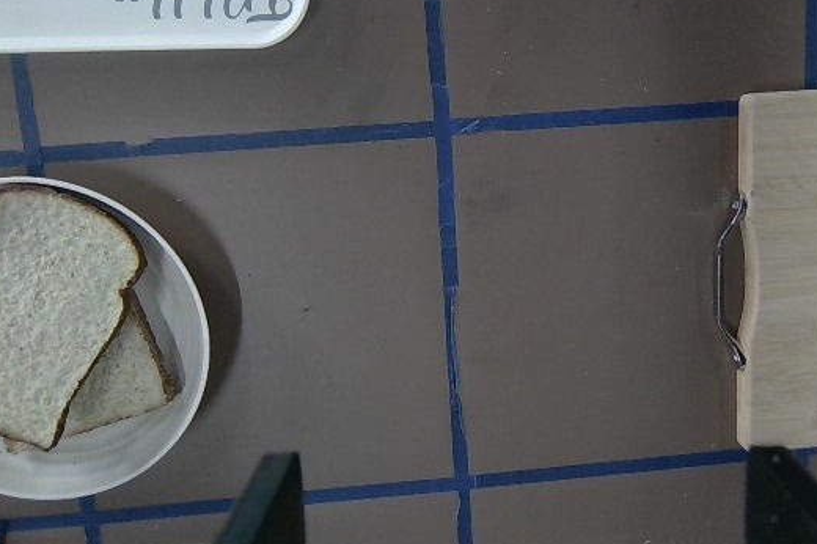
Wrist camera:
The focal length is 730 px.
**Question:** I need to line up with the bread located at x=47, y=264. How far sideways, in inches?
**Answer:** Left by 9.9in

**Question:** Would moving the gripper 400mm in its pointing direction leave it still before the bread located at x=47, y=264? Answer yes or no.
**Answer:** No

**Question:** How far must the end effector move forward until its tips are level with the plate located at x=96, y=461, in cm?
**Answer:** 28.2cm

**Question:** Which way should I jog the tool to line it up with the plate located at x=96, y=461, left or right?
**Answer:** Left

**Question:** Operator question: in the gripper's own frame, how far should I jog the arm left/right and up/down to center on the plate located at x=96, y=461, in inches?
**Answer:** Left by 9.6in / down by 5.4in

